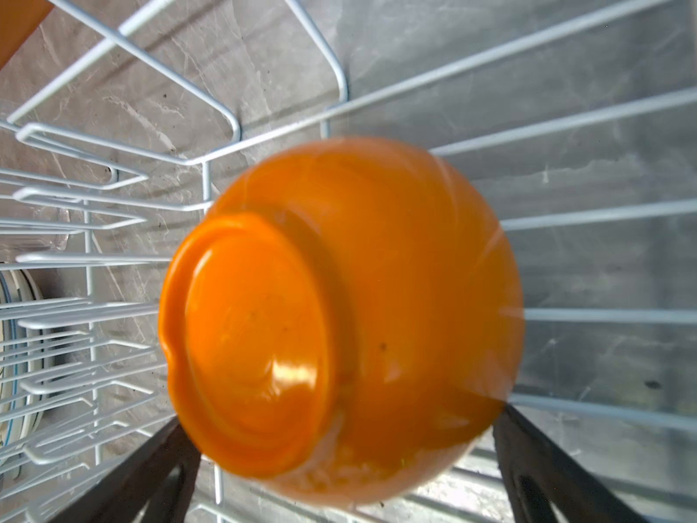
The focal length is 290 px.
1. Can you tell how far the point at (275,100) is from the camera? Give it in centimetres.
16.6 centimetres
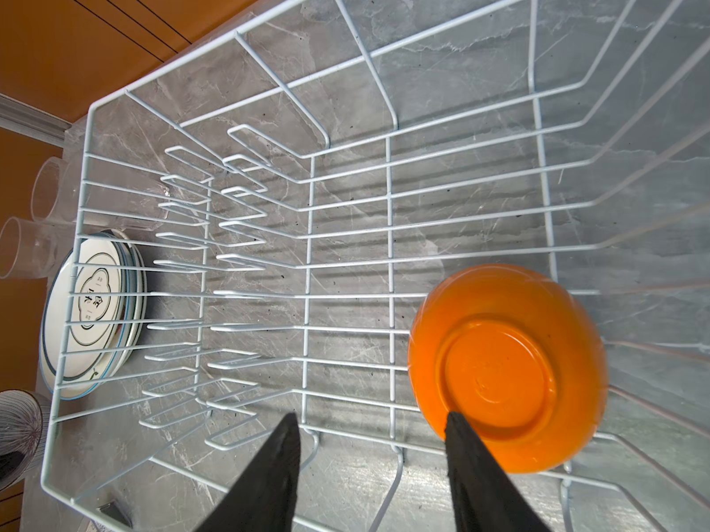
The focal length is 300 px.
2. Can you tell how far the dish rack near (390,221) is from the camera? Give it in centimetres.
26.6 centimetres
